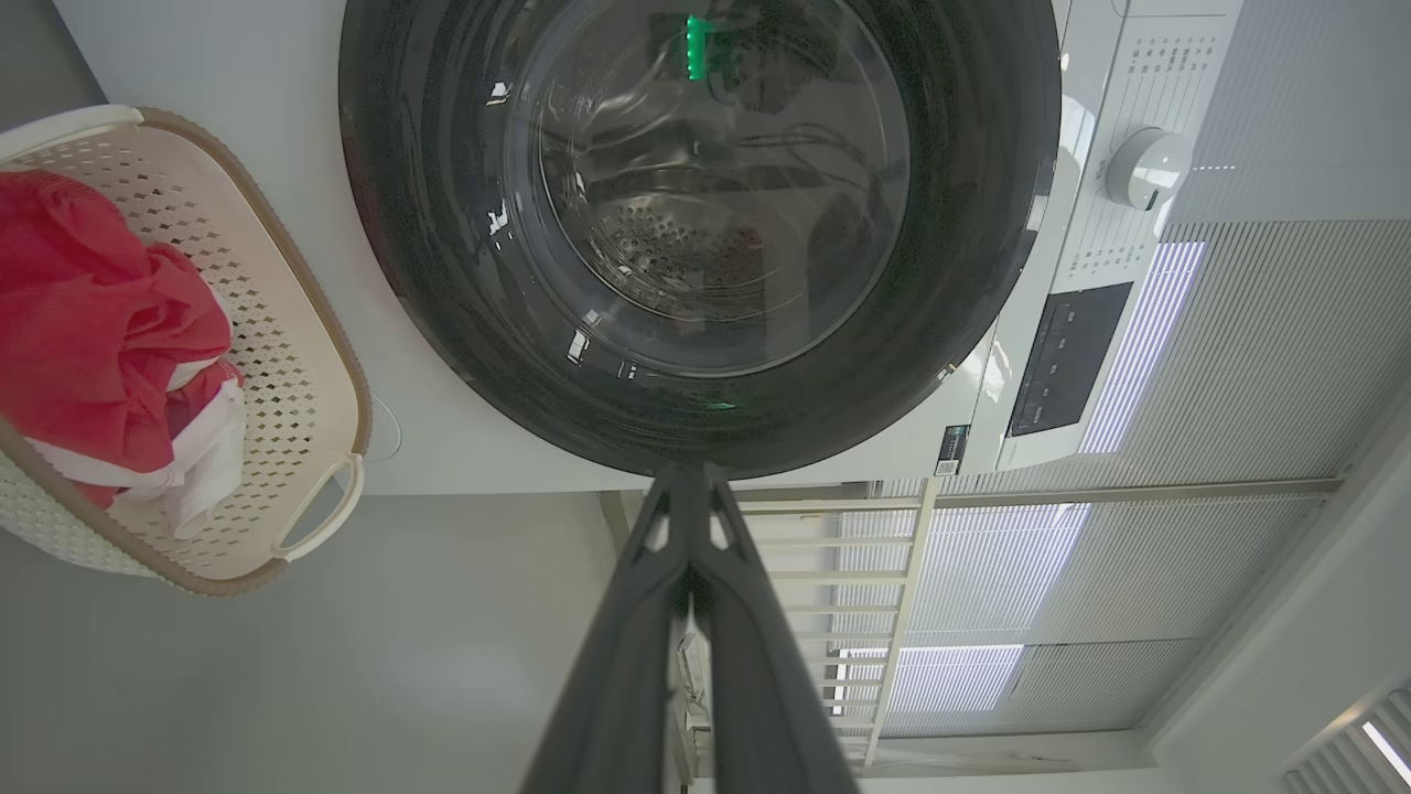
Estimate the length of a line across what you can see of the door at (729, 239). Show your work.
Actual size ≈ 45.7 cm
Edges: (368, 239), (1024, 239)
Size in the image = 1024 - 368 = 656 px
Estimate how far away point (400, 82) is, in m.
0.337
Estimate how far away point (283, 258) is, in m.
0.421
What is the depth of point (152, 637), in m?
0.417
